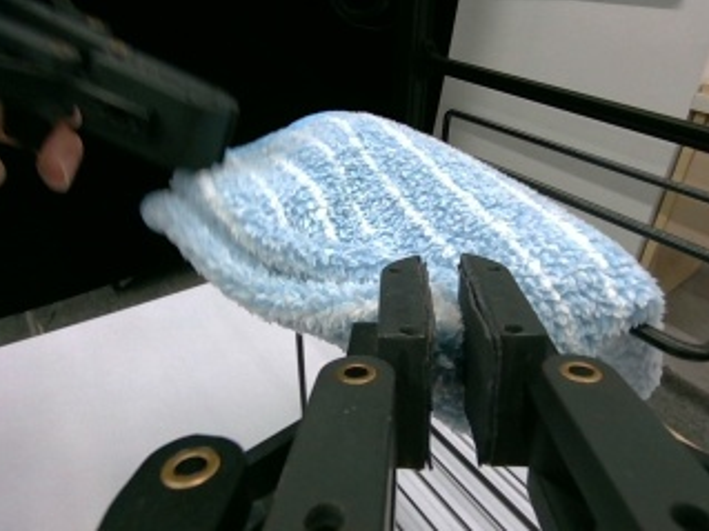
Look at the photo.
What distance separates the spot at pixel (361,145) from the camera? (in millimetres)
163mm, roughly.

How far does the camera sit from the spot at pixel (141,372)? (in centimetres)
Somewhere near 46.8cm.

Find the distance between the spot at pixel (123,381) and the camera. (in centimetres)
45.9cm from the camera.

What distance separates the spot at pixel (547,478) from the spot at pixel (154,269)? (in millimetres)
I get 1633mm.

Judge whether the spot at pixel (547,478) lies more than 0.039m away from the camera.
Yes.

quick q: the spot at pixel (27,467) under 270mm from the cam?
No.

